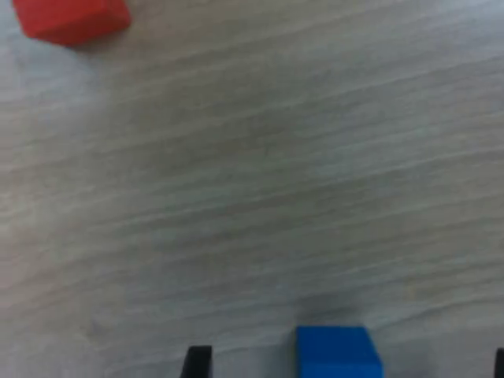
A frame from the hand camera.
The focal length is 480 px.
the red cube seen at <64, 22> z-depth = 14 cm
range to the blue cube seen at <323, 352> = 16 cm
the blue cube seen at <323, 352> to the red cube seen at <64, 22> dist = 13 cm
